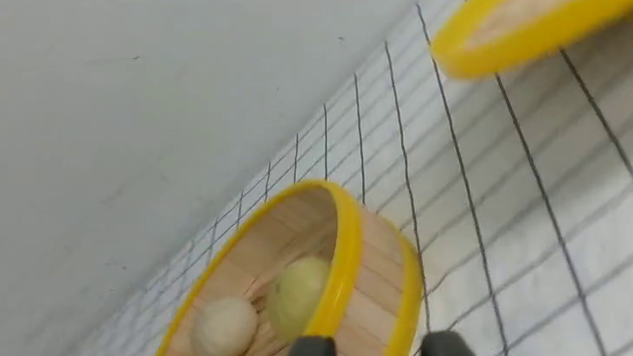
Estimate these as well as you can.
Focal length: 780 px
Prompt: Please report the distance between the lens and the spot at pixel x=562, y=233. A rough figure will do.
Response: about 42 cm

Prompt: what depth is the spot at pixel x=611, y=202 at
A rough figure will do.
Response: about 40 cm

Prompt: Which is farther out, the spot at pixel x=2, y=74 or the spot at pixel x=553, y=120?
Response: the spot at pixel x=2, y=74

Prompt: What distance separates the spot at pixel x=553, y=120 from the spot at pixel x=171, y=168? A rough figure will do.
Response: about 51 cm

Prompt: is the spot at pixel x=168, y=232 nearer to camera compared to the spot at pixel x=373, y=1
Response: no

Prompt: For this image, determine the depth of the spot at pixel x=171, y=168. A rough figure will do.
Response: about 89 cm

